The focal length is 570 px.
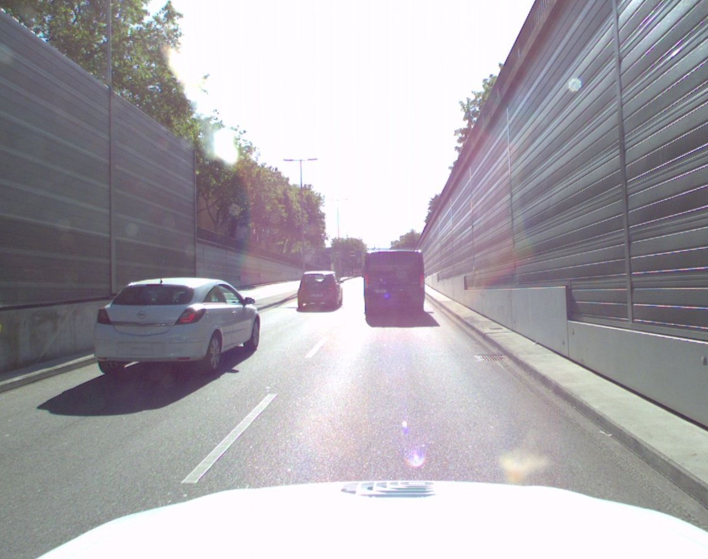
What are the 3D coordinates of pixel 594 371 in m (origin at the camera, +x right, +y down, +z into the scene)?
(3.19, 1.19, 7.39)

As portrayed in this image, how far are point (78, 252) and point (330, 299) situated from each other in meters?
12.2

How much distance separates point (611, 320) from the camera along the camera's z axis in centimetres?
672

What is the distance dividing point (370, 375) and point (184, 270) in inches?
359

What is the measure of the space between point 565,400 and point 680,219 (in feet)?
7.91

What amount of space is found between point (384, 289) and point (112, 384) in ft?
36.5

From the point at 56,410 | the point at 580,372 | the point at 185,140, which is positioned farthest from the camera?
the point at 185,140

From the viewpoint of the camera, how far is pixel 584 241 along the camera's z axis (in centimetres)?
758

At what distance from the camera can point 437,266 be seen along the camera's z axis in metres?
33.6

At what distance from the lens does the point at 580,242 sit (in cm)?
787

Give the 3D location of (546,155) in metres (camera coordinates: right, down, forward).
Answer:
(3.25, -2.05, 9.29)

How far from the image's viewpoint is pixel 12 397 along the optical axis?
718 cm

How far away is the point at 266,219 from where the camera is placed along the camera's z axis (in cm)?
7735

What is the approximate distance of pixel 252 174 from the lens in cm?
6447

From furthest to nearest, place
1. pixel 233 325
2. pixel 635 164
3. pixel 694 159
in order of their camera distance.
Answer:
pixel 233 325
pixel 635 164
pixel 694 159

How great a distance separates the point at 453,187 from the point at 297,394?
1693cm

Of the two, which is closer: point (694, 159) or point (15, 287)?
point (694, 159)

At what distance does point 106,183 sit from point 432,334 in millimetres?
7752

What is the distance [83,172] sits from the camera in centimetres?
1081

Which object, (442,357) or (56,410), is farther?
(442,357)

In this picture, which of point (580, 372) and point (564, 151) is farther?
point (564, 151)

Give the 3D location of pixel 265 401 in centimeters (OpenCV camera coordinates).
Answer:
(-103, 142, 682)

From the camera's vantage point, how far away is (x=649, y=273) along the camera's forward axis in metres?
5.67
